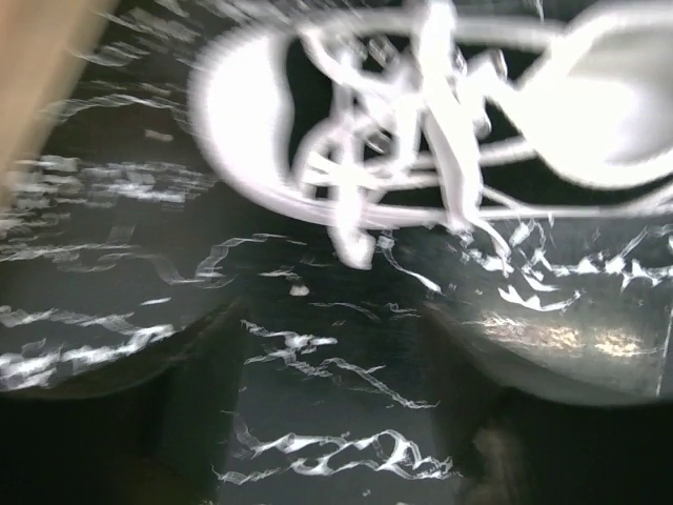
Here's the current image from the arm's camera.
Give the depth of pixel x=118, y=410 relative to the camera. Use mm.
62mm.
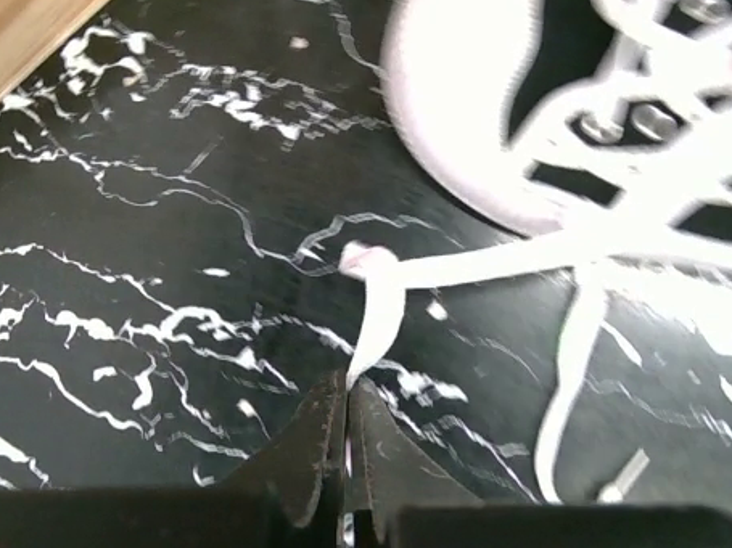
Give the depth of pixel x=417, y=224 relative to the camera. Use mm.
256mm.
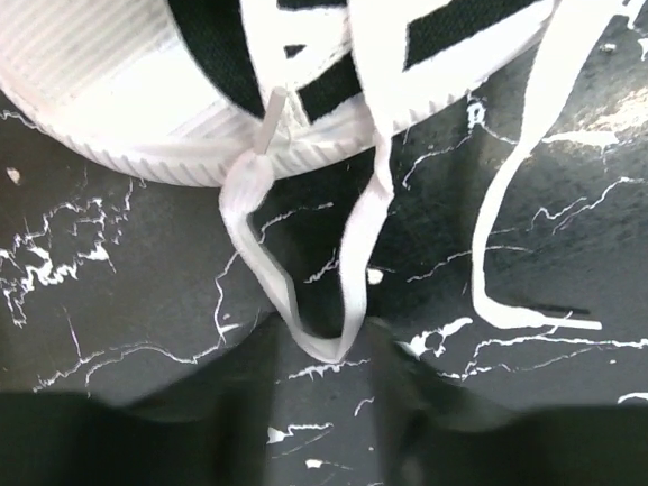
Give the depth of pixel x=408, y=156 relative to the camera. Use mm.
128mm.
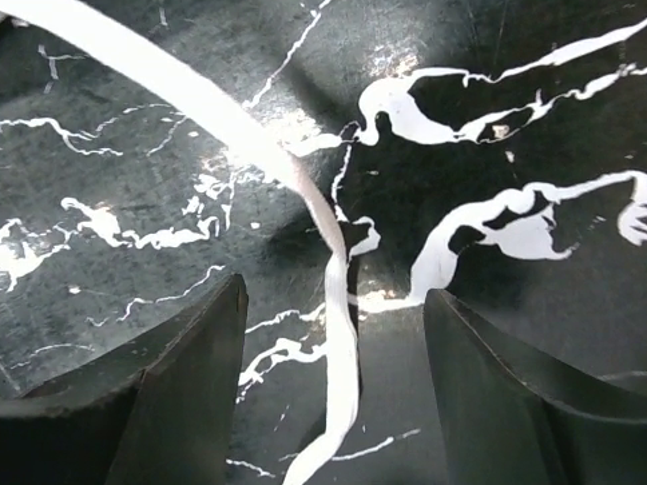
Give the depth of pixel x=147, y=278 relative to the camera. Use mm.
174mm.
